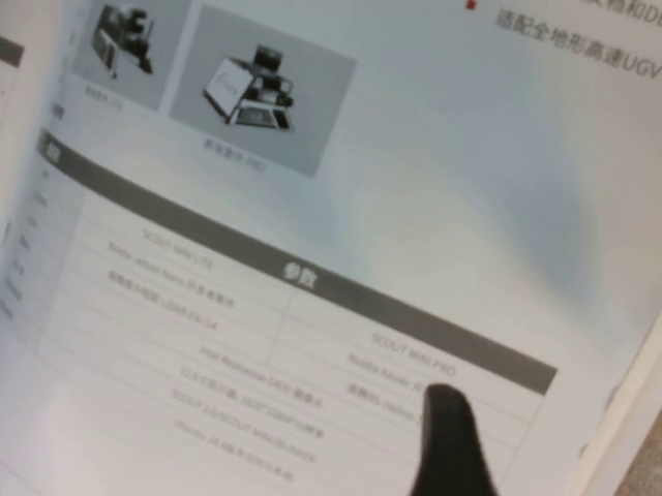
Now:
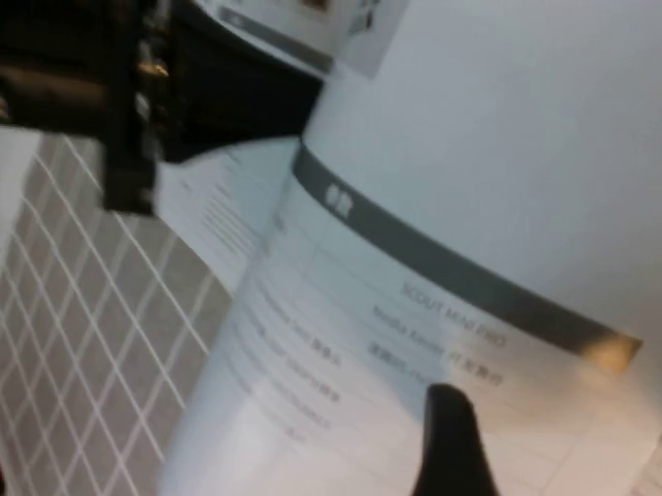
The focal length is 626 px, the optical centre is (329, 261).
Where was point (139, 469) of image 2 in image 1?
out of view
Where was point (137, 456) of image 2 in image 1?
out of view
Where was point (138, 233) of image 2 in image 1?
out of view
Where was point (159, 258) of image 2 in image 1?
out of view
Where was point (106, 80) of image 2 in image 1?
out of view
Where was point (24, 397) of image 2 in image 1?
out of view
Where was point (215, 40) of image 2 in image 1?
out of view
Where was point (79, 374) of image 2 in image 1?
out of view
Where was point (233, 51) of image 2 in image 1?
out of view
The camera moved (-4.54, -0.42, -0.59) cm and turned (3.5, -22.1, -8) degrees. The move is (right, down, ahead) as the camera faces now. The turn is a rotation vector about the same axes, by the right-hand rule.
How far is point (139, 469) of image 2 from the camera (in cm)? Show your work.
In image 1: out of view, so can't triangulate
Depth ≈ 41.3 cm
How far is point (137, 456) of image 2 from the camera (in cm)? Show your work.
In image 1: out of view, so can't triangulate
Depth ≈ 41.7 cm
